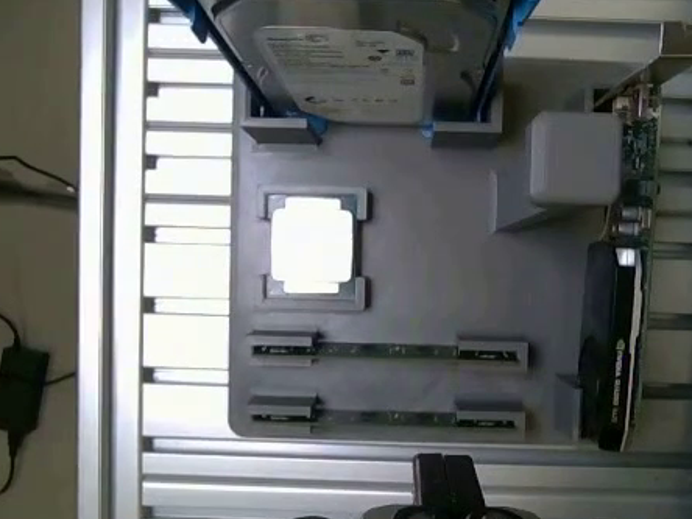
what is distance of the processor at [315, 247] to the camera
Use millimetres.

It's about 322 mm away.

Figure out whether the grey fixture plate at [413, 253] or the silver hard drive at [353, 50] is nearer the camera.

Going with the silver hard drive.

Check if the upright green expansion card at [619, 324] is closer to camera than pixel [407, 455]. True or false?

true

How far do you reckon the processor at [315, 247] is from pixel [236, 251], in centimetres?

Looks like 4.8 cm.

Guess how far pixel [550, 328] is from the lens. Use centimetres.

Pixel [550, 328] sits about 32.1 cm away.

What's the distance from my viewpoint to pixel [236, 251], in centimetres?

34.2 cm from the camera.

